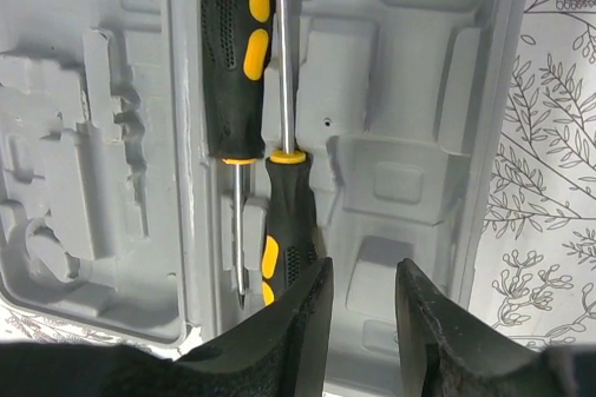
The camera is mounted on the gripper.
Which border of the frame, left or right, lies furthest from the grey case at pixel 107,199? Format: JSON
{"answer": "right"}
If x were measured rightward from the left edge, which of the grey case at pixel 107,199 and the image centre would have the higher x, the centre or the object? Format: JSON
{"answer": "the centre"}
